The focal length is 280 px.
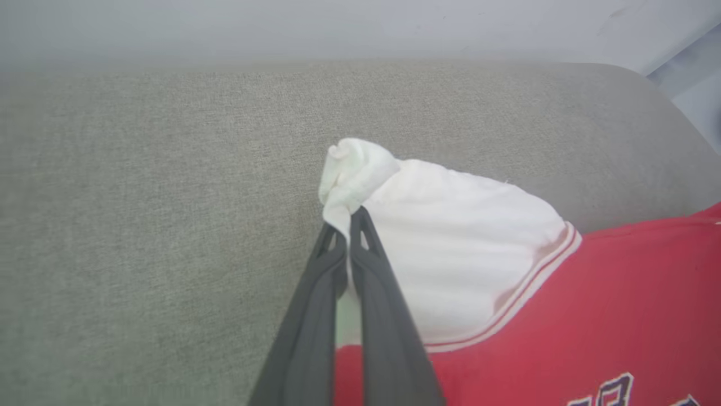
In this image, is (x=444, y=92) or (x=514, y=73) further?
(x=514, y=73)

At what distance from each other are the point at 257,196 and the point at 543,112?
32.0 centimetres

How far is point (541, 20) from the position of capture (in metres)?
0.49

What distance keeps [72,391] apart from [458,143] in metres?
0.30

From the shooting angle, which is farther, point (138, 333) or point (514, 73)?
point (514, 73)

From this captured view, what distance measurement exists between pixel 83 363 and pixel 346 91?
25.9cm

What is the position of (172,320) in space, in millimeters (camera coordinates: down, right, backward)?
(69, -100, -145)

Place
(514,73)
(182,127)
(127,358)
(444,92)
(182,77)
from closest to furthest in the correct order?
(127,358), (182,127), (182,77), (444,92), (514,73)

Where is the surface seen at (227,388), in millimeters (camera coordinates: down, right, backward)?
(100, -67, -136)

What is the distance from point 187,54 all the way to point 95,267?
31.7 centimetres

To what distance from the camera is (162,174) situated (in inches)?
7.20

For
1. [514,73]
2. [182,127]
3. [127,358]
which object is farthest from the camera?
[514,73]

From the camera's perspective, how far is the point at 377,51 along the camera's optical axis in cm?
44.4

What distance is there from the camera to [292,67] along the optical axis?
270 millimetres

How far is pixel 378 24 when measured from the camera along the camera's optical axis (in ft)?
1.33

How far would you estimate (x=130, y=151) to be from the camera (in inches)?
7.35

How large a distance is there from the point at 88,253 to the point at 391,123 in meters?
0.23

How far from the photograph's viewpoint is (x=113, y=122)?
0.646 ft

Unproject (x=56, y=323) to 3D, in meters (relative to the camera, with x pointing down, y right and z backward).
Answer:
(0.068, -0.156, -0.132)

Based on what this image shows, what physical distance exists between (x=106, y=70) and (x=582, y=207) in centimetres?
43.6

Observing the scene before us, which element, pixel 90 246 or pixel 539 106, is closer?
pixel 90 246

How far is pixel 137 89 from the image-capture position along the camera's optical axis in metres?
0.22

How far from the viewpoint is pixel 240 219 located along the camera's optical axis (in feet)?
0.59
